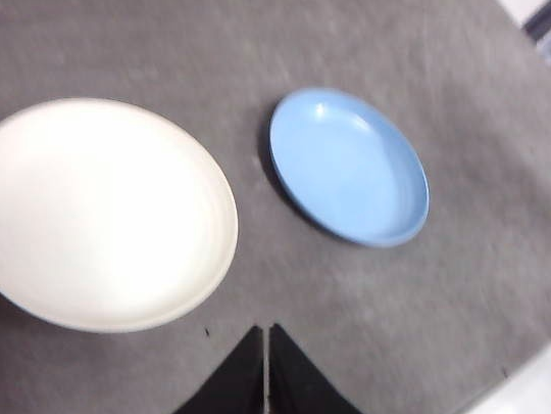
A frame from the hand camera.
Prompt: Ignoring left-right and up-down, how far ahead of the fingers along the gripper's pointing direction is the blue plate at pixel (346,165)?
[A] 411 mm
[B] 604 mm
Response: A

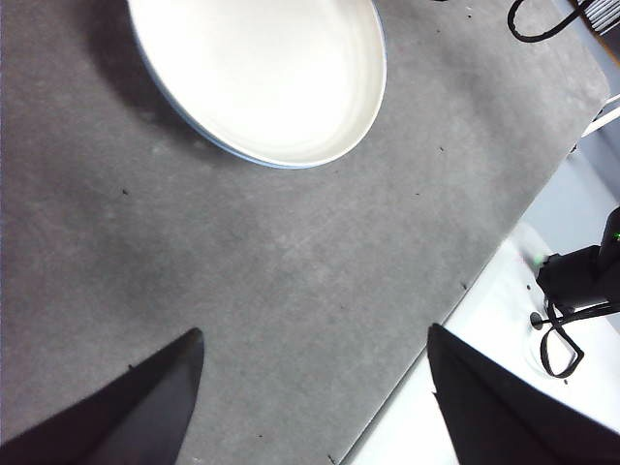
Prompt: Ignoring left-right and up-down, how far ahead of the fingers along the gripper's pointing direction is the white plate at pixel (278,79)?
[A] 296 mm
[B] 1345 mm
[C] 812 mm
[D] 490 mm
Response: A

